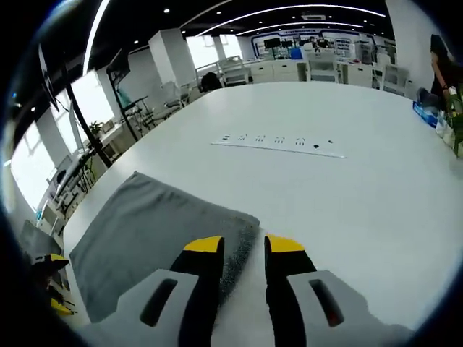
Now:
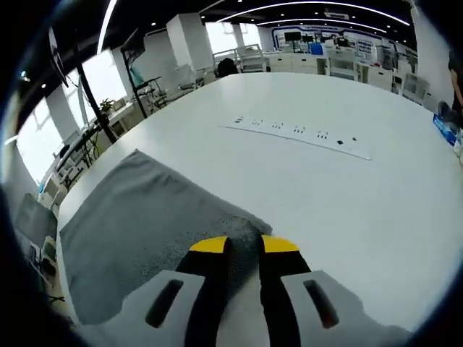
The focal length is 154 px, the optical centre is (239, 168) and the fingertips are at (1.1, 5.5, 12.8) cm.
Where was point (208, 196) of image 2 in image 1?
[209, 206]
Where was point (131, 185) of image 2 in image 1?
[135, 206]
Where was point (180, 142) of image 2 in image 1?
[175, 161]
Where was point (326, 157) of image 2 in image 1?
[309, 162]
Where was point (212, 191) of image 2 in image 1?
[211, 201]
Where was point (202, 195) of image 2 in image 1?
[203, 206]
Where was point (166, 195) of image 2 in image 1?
[170, 211]
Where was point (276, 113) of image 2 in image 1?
[260, 125]
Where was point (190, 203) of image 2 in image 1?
[192, 214]
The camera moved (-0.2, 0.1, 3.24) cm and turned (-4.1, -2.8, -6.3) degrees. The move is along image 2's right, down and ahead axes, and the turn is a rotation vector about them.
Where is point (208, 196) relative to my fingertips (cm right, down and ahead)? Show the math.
In image 1: (209, 206)
Lens distortion: small
Without the rotation = (209, 206) rotated by (4.1, 2.8, 6.3) degrees = (214, 191)
Disparity in x = 214 - 208 = 6 px, too small to triangulate
Estimated depth ≈ 17.8 cm
Right of the camera = (x - centre x) × depth / focal length = (208 - 239) × 17.8 / 154 = -3.6 cm
Down from the camera = (y - centre y) × depth / focal length = (196 - 168) × 17.8 / 154 = 3.2 cm
From the fingertips = (right, down, depth) - fingertips = (-3.6, 3.2, 17.8) - (1.1, 5.5, 12.8) = (-4.7, -2.3, 5.0) cm
Between the fingers? no
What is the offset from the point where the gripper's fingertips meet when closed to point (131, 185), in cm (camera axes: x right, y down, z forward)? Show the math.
In image 1: (135, 206)
Lens distortion: too large to triangulate
Estimated depth ≈ 23.2 cm
Right of the camera ≈ -20.1 cm
Down from the camera ≈ 3.1 cm
From the fingertips = (right, down, depth) - fingertips = (-20.1, 3.1, 23.2) - (1.1, 5.5, 12.8) = (-21.2, -2.4, 10.4) cm
Between the fingers? no
